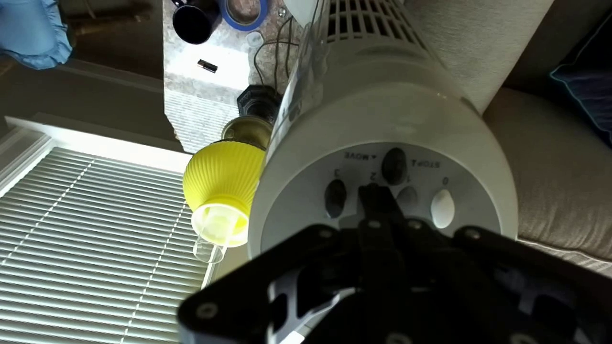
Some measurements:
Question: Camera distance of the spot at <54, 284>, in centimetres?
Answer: 79.8 cm.

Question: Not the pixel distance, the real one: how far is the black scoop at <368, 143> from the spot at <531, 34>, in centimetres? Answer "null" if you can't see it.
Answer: null

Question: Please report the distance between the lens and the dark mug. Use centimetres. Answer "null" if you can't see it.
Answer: 76.7 cm.

